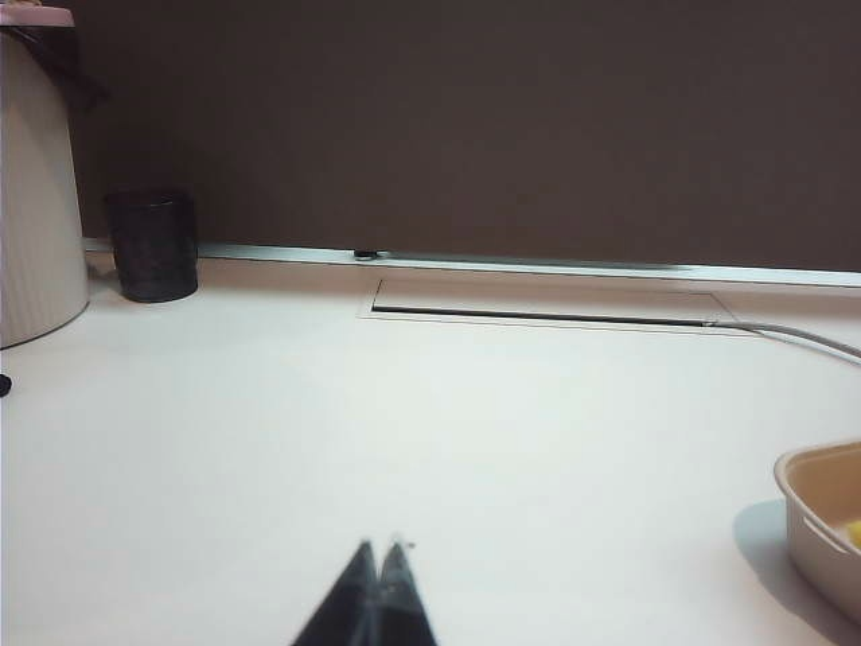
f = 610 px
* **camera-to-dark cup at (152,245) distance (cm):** 59.0
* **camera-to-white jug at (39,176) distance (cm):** 49.4
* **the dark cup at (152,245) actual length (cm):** 11.3
